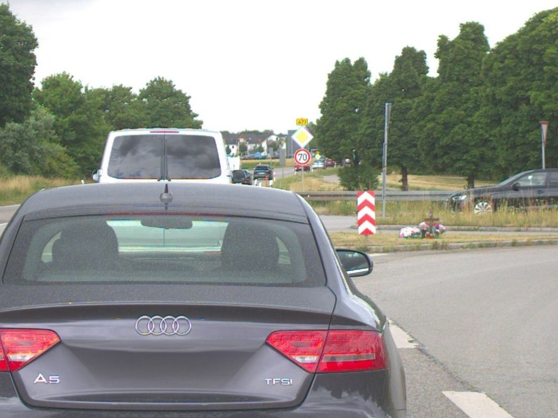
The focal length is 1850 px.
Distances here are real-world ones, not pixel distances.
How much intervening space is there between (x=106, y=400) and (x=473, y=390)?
6.52 metres

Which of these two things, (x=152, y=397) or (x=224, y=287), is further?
(x=224, y=287)

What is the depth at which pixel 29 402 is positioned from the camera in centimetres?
604

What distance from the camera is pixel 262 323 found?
20.1 feet

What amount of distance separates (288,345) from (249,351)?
0.14 meters

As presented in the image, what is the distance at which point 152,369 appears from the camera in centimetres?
611

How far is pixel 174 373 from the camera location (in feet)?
20.0

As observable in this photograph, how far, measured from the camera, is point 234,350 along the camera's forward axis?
6113 millimetres

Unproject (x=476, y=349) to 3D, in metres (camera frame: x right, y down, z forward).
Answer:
(1.60, 1.13, 15.05)

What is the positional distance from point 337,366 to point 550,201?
41224 millimetres

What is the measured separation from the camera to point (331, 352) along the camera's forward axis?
618 cm

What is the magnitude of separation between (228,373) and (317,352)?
1.00 ft

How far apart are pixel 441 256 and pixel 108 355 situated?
78.2 feet

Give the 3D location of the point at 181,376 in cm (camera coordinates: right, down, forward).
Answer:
(-32, 56, 617)

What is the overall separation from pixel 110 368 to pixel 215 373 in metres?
0.35

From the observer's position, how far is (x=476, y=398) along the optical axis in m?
11.8

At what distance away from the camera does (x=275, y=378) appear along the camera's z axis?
6.11m

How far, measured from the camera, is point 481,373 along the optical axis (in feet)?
43.8

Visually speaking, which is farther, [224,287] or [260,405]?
[224,287]

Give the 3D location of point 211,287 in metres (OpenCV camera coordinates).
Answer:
(-0.24, 0.28, 6.63)
